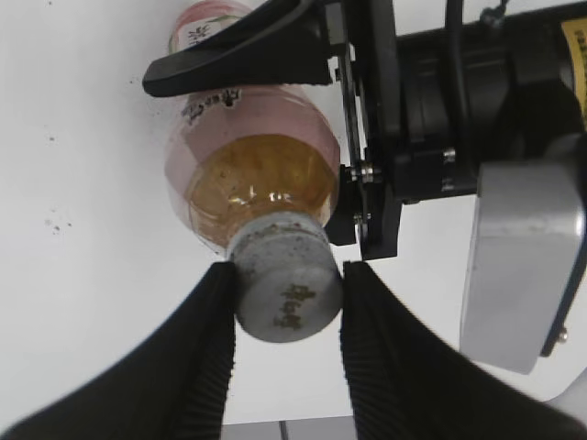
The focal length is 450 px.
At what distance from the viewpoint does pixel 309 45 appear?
6.07 inches

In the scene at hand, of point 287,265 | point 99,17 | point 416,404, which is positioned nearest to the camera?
point 416,404

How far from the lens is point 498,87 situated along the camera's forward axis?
149 millimetres

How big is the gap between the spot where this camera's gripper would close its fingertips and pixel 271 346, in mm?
364

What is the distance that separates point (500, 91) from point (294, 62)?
6.9 centimetres

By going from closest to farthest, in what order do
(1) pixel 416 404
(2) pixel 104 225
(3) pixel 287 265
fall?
(1) pixel 416 404, (3) pixel 287 265, (2) pixel 104 225

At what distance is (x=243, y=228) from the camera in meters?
0.13

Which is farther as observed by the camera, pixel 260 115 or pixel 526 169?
pixel 260 115

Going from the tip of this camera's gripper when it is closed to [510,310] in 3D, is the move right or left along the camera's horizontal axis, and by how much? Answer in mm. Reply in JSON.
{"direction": "right", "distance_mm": 62}

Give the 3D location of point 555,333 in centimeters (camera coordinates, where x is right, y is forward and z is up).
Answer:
(7.4, 13.0, -3.7)

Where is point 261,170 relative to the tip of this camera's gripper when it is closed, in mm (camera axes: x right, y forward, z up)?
(-9, 17, 35)

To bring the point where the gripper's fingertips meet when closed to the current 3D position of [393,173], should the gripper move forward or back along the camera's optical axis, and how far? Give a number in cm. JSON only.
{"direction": "forward", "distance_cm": 4.0}

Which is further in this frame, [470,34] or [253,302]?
[470,34]

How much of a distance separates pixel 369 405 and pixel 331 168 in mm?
84

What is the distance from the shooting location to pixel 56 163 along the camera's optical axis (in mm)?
308

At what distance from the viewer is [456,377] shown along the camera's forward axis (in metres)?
0.07

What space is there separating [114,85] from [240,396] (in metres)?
0.36

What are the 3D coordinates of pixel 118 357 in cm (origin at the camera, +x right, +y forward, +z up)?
(-16.6, 42.5, -14.4)

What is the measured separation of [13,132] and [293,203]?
0.786 feet

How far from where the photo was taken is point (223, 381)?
101 millimetres

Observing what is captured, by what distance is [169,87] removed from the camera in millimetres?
166

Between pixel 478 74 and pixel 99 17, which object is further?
pixel 99 17

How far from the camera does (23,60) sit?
0.27 m

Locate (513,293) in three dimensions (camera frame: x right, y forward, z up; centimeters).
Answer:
(6.0, 12.4, -2.5)

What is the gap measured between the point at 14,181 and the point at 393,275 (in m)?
0.33

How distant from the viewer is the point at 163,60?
0.18 meters

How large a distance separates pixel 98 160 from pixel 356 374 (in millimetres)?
268
